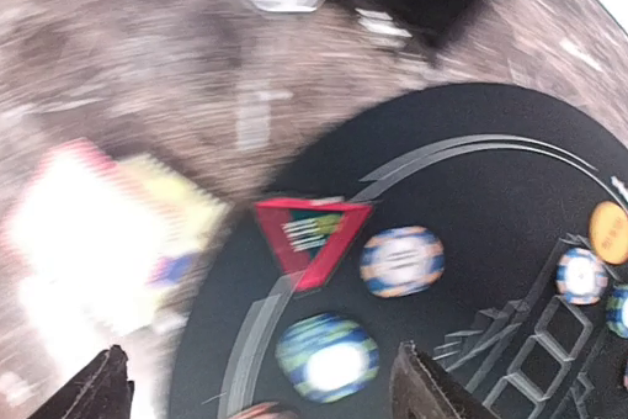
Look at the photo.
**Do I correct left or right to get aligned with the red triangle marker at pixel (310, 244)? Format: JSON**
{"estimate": "right"}

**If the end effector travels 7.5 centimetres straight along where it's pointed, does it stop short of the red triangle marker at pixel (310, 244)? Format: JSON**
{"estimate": true}

